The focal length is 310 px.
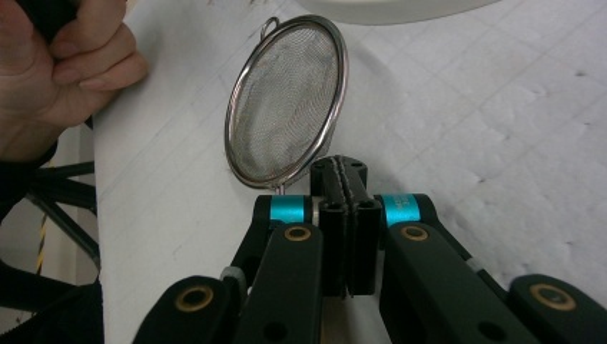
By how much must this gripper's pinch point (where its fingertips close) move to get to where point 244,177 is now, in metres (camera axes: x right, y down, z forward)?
(-0.031, -0.004, 0.005)

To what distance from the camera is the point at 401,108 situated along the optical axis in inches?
4.39

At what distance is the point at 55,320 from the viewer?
0.311 metres

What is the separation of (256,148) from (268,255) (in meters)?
0.076

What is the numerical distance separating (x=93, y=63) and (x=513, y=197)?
0.778 ft

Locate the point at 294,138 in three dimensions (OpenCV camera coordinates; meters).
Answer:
(-0.003, -0.013, 0.120)

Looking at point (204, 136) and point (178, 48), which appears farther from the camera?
point (178, 48)

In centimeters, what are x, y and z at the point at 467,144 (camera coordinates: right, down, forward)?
(5.0, -0.8, 9.5)

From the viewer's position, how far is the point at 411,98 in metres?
0.111

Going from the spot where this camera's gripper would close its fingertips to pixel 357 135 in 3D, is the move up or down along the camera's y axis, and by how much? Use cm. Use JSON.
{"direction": "up", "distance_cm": 2.0}

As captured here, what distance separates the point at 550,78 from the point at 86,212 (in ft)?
6.069

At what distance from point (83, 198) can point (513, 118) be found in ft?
5.374

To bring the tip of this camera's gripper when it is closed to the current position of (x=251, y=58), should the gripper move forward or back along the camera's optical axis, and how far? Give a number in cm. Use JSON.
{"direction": "forward", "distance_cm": 3.6}

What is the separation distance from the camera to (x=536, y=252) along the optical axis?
0.077 metres

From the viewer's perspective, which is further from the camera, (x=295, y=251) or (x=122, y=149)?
(x=122, y=149)

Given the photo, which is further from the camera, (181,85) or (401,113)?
(181,85)

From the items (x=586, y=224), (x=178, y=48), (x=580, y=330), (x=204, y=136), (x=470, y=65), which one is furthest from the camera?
(x=178, y=48)

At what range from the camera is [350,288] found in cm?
7.8

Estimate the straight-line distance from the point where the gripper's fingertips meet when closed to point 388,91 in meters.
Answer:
0.044

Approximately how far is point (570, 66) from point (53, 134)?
318 millimetres

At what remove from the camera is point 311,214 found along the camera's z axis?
8.0 centimetres

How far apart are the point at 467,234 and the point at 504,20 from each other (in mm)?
72

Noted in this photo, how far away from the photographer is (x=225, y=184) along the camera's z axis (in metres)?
0.147

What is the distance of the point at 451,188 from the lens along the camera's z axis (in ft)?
0.306

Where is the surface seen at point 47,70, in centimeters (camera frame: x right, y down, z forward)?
(-15.8, -6.2, 19.1)

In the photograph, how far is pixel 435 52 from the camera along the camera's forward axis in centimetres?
11.2

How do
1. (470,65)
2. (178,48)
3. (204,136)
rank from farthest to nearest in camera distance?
(178,48) → (204,136) → (470,65)
